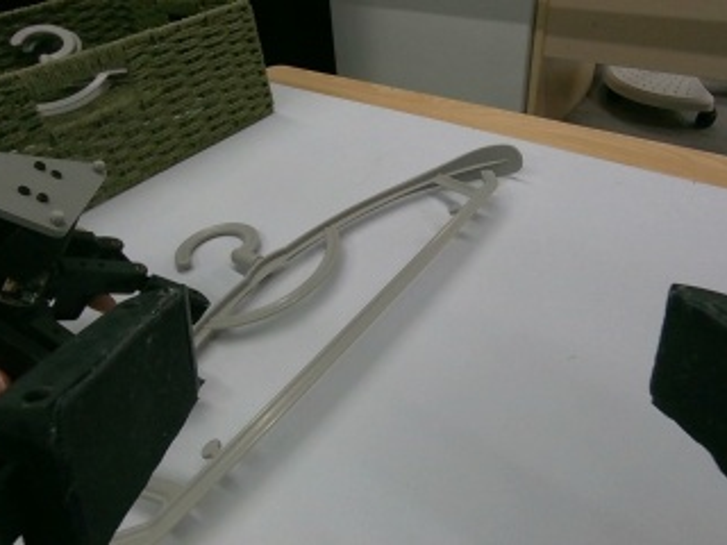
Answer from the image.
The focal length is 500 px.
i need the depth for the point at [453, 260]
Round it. about 34 cm
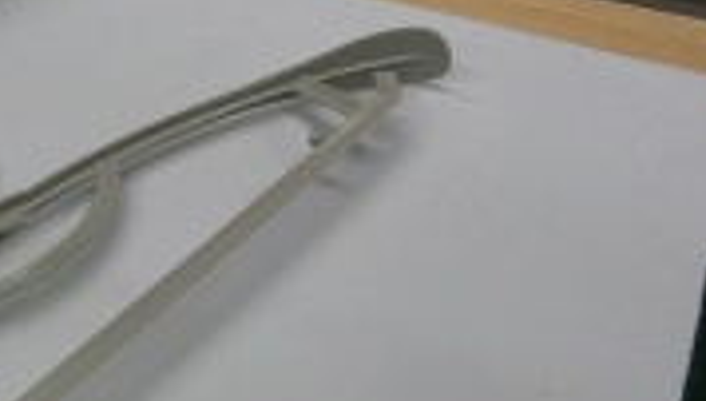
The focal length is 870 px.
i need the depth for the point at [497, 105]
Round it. about 42 cm
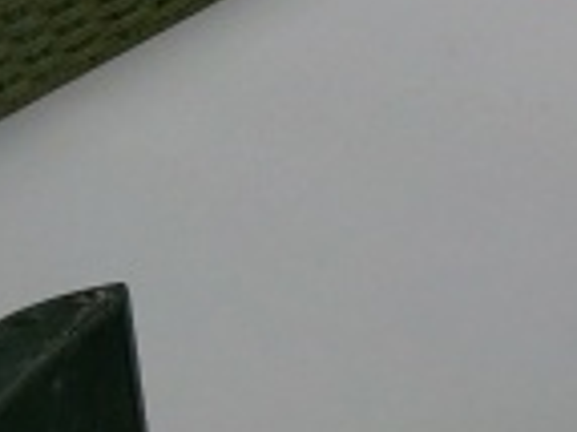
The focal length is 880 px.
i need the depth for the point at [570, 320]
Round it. about 30 cm
